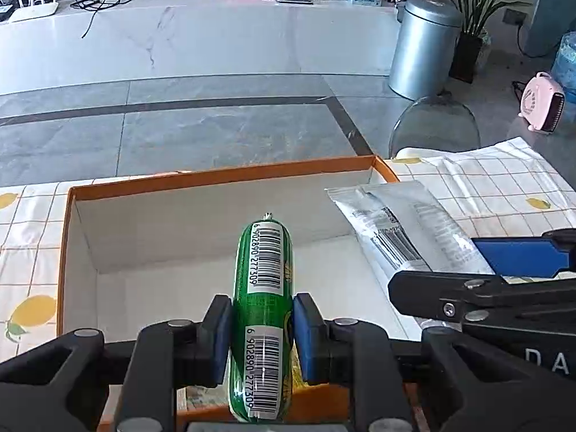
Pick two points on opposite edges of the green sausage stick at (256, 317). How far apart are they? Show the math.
Real size ≈ 1.8 cm
Endpoints: (234, 317), (290, 319)
Size in the image = √((290 - 234)² + (319 - 317)²) = 56 px
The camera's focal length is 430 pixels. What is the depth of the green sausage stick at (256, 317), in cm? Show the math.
Depth = focal length · real size / size in the image = 430 · 1.8 / 56 = 13.8 cm
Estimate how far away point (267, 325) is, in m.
0.131
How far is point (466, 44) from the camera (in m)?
1.799
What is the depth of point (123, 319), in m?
0.375
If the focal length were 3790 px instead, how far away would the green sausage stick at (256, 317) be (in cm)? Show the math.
Depth = focal length · real size / size in the image = 3790 · 1.8 / 56 = 121.8 cm
